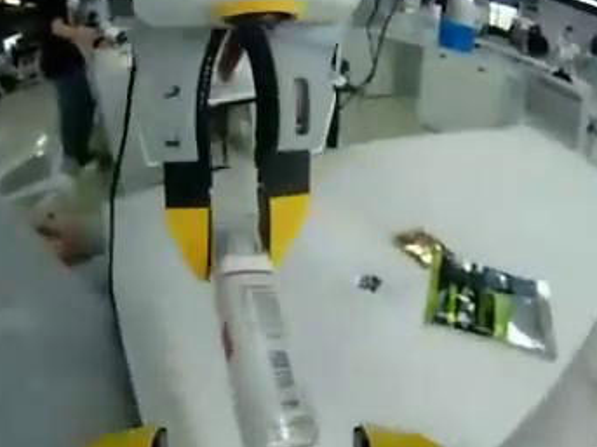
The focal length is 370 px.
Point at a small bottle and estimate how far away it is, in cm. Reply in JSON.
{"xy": [275, 421], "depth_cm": 13.2}
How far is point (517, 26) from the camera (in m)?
2.987
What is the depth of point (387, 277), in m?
0.386
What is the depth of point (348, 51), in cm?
309.4
